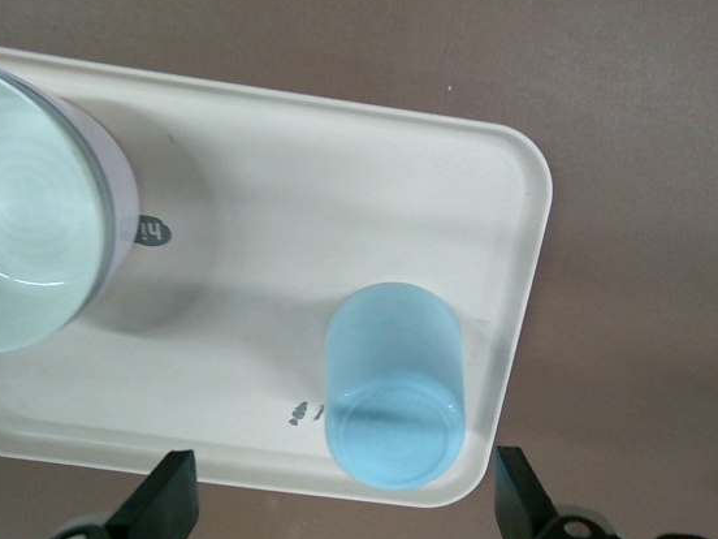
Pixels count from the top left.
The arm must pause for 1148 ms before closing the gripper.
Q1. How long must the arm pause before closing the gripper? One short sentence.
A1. The arm must pause for 1148 ms.

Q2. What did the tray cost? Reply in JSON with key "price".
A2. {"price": "can't tell from the photo"}

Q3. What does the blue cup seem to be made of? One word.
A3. Plastic

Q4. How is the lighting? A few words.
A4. Fairly dim, with soft shadows

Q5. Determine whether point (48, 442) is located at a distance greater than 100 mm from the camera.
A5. yep

